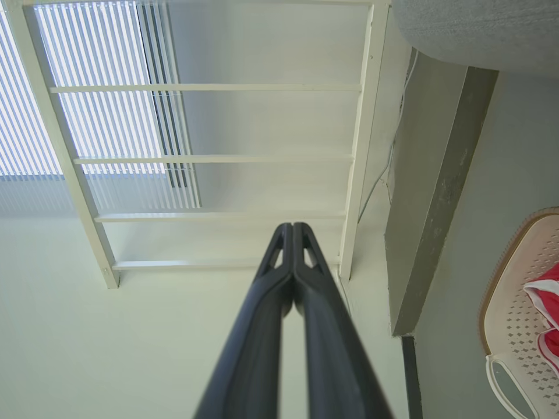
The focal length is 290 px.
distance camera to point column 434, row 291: 87.3 centimeters
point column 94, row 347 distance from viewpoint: 99.1 centimeters
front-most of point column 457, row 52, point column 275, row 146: Point column 457, row 52
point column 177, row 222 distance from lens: 105.5 centimeters
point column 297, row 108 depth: 101.7 centimeters
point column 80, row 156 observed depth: 89.8 centimeters
